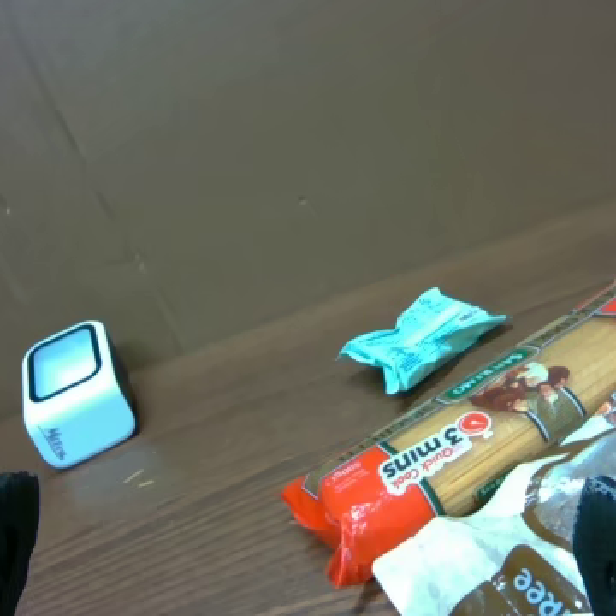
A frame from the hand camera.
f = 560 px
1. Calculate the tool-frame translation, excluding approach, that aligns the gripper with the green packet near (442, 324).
Right by 11.2 centimeters; down by 13.3 centimeters
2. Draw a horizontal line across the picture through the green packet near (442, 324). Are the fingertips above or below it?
Below
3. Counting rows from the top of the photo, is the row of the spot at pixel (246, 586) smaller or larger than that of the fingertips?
Larger
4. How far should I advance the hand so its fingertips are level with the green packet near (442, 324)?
About 33.9 centimeters
